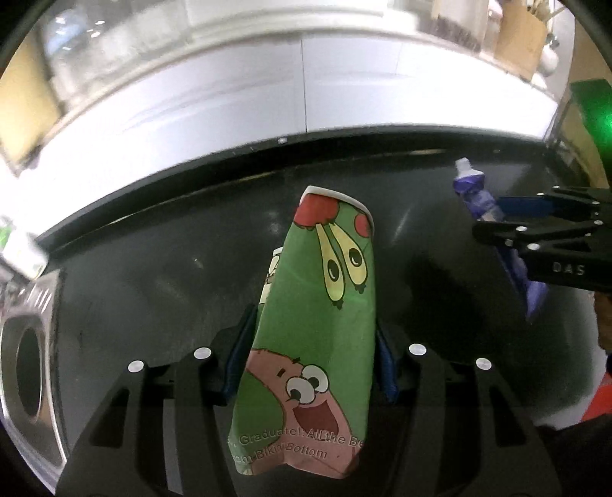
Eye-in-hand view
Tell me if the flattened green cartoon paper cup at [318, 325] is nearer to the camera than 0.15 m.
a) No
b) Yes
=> b)
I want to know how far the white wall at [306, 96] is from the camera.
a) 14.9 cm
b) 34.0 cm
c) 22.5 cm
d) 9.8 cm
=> c)
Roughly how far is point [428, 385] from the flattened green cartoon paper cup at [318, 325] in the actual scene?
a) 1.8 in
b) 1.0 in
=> a)
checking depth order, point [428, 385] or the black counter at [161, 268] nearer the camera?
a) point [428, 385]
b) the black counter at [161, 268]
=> a)
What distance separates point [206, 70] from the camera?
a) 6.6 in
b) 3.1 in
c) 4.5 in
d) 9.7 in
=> a)
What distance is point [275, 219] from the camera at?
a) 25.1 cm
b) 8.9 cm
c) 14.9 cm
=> a)
